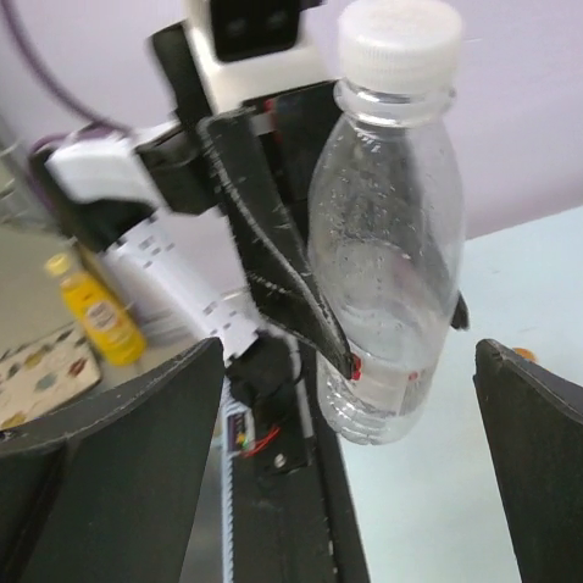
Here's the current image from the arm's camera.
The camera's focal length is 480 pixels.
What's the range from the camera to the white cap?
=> Maybe 11.5 centimeters.
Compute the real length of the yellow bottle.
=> 22.1 centimeters.
